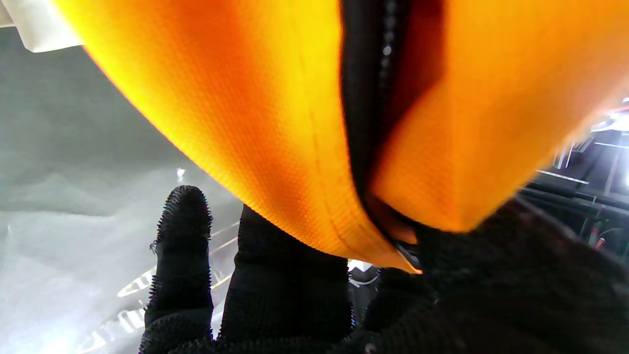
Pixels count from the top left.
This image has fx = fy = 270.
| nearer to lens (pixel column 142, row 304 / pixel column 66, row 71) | Pixel column 66, row 71. |
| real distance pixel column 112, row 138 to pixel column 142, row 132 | 5 centimeters. |
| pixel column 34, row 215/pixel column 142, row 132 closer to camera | Pixel column 34, row 215. |
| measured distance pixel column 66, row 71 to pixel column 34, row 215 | 24 centimeters. |
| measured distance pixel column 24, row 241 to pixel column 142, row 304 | 25 centimeters. |
